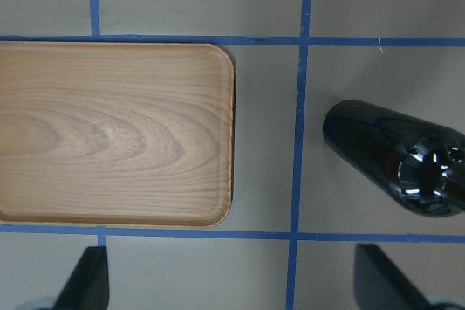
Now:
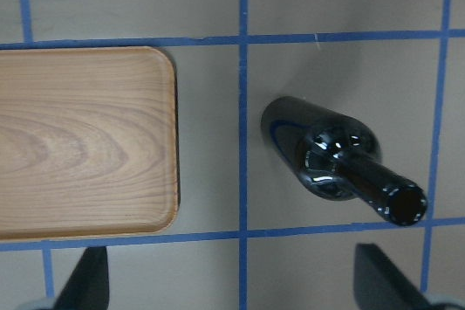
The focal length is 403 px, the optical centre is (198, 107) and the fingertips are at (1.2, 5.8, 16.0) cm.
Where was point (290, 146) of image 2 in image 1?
[369, 153]
